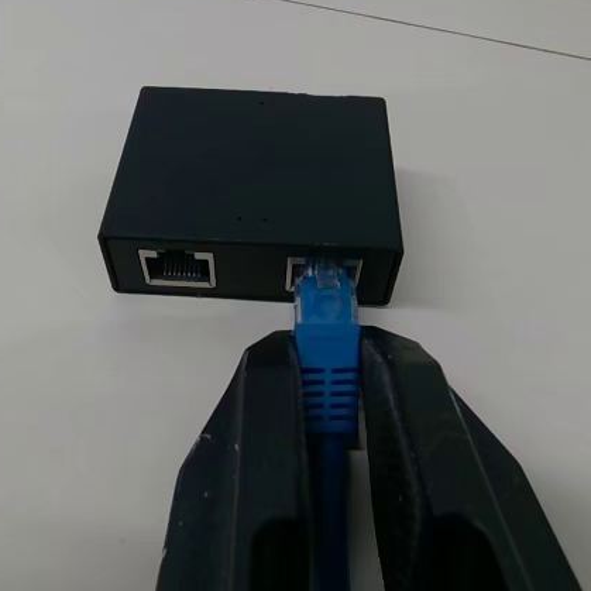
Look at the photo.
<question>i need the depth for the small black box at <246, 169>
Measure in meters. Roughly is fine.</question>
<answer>0.11 m</answer>
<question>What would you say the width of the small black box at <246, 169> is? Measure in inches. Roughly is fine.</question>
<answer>2 in</answer>
